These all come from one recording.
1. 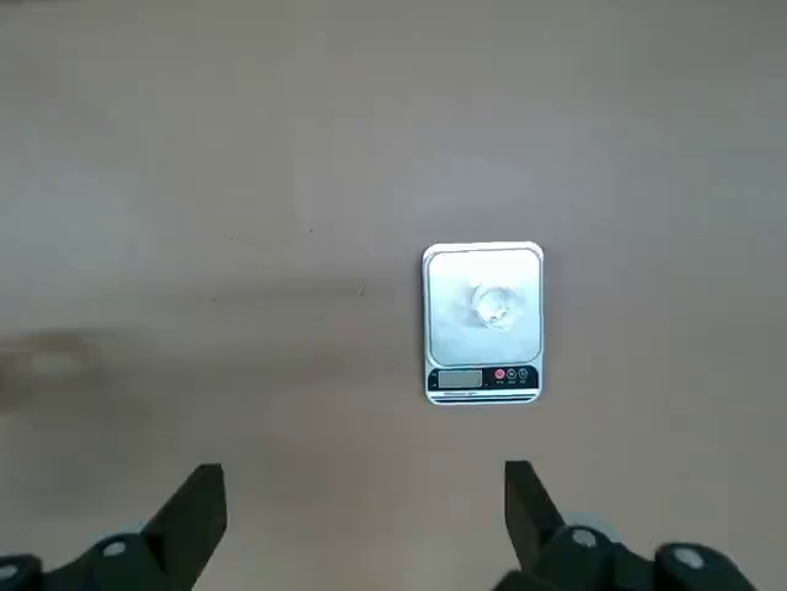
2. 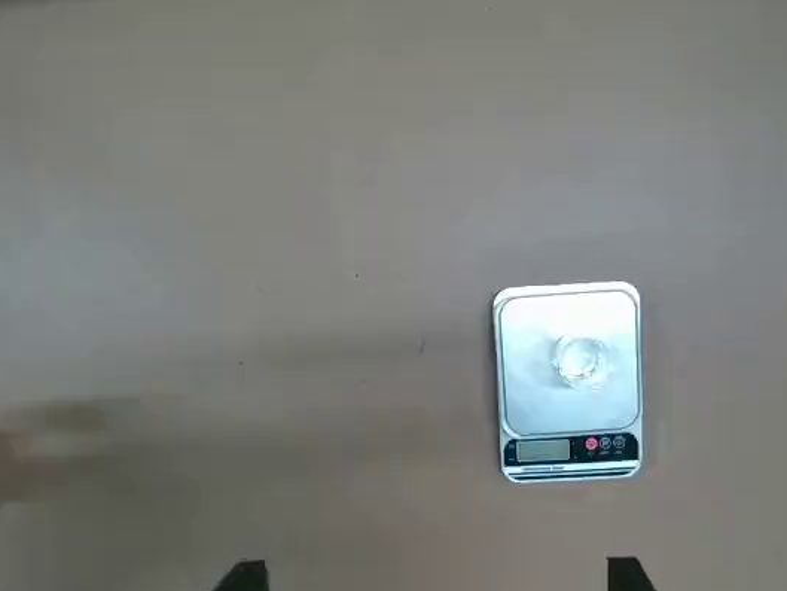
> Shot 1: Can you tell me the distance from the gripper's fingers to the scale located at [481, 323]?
43.7cm.
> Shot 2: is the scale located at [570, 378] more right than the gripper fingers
Yes.
